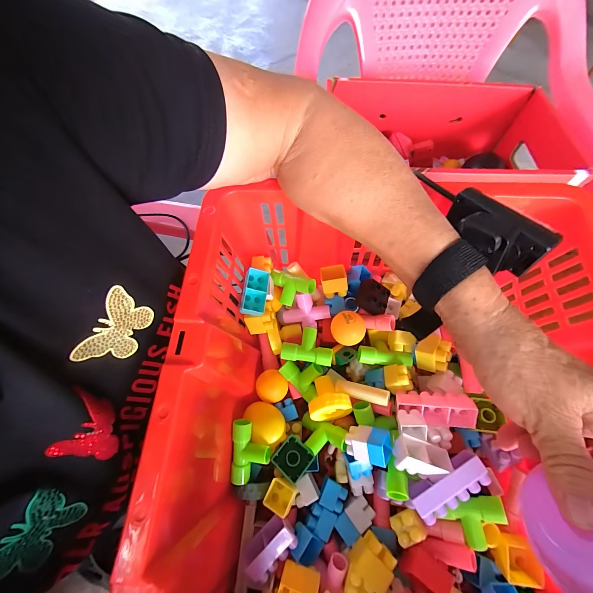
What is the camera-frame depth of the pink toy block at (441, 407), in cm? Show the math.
Edge pixels: (395, 406), (478, 412)
Real size across the view ≈ 8.2 cm
Apparent size = √((478 - 395)² + (412 - 406)²) = 83 px
Focal length ≈ 280 px
Depth = focal length × real size / apparent size = 280 × 8.2 / 83 = 27.7 cm
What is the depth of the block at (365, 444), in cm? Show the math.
Edge pixels: (345, 442), (392, 442)
Real size across the view ≈ 4.5 cm
Apparent size = 392 - 345 = 47 px
Depth = focal length × real size / apparent size = 280 × 4.5 / 47 = 26.8 cm
